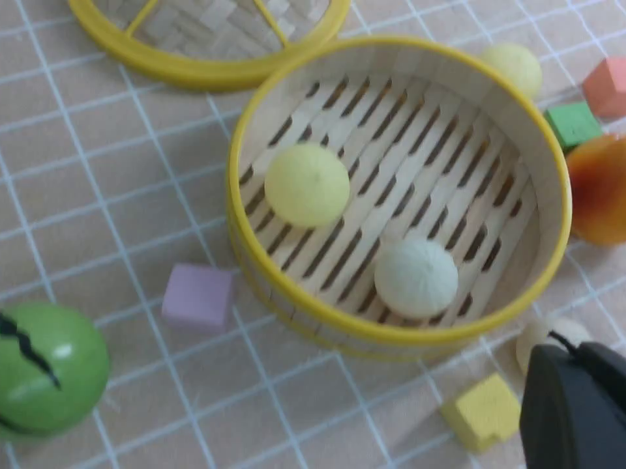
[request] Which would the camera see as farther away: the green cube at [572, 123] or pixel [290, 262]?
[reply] The green cube at [572, 123].
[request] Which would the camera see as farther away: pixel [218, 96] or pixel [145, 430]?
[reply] Pixel [218, 96].
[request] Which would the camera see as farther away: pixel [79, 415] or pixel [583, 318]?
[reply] Pixel [583, 318].
